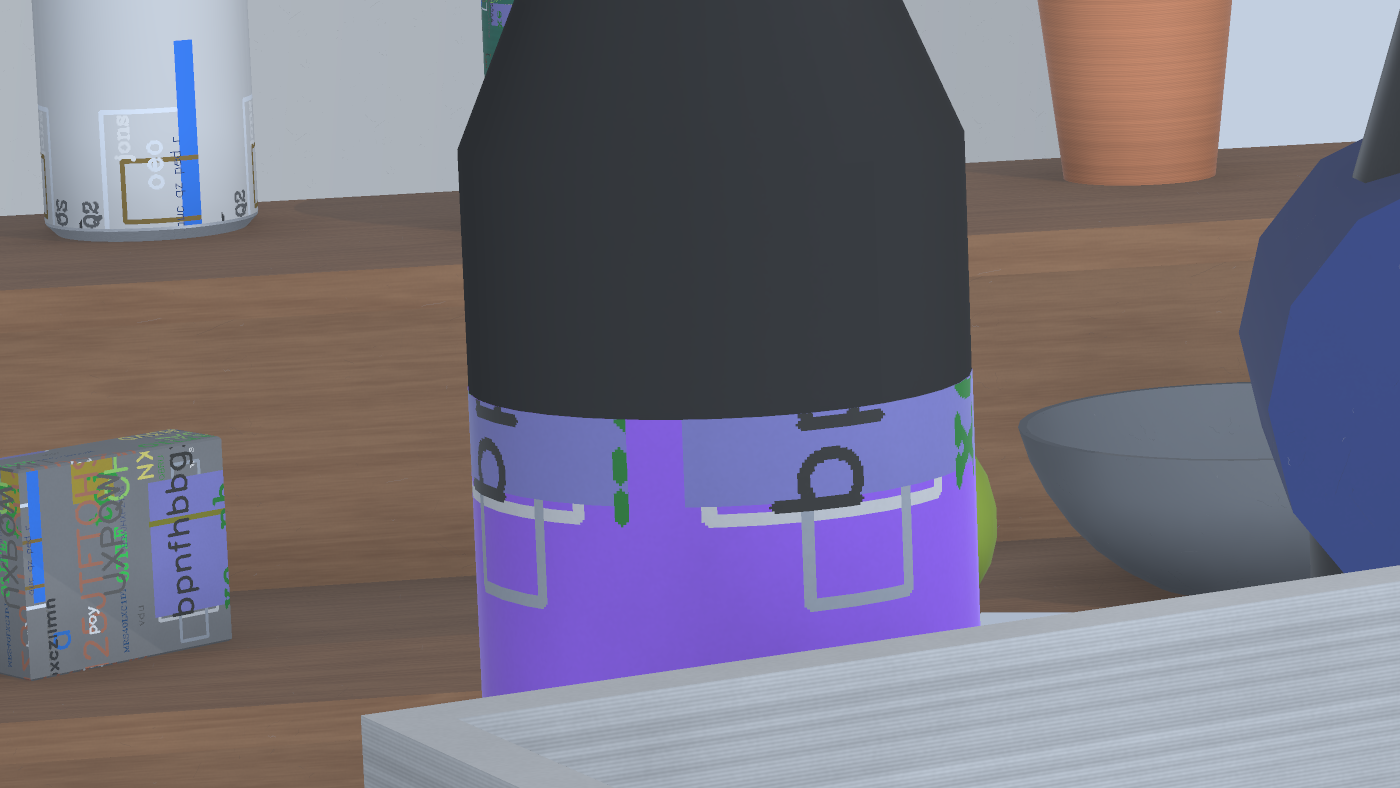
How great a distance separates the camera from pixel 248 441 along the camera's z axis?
1881mm

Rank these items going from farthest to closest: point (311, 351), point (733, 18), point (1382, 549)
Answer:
point (311, 351)
point (1382, 549)
point (733, 18)

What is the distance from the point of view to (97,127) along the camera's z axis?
5.789 ft

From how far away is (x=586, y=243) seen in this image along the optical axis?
74.3cm

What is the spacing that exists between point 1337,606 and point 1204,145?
1.080 meters

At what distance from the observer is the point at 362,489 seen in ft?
6.199

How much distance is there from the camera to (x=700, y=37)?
742 mm

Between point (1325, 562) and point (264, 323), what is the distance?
81.4 centimetres

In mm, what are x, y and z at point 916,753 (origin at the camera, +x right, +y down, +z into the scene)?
(30, 50, 726)

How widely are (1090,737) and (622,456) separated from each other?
78 mm

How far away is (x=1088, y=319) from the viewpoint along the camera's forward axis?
1.918 m

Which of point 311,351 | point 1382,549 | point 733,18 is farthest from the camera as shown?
point 311,351

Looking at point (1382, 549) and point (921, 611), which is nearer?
point (921, 611)

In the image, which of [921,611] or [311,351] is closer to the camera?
[921,611]

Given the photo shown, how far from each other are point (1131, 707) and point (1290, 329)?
0.337 metres

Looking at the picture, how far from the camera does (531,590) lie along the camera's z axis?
2.494 feet

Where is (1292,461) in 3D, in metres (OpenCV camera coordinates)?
(0.123, 0.014, 1.072)

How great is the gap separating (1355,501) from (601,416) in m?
0.359

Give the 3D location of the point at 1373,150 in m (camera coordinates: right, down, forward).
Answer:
(0.144, -0.052, 1.105)

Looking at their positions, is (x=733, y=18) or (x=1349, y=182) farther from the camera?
(x=1349, y=182)

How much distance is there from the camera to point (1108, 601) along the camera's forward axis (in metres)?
1.808

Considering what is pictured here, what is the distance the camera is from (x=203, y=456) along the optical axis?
178.4 centimetres

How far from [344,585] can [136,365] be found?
0.364 ft
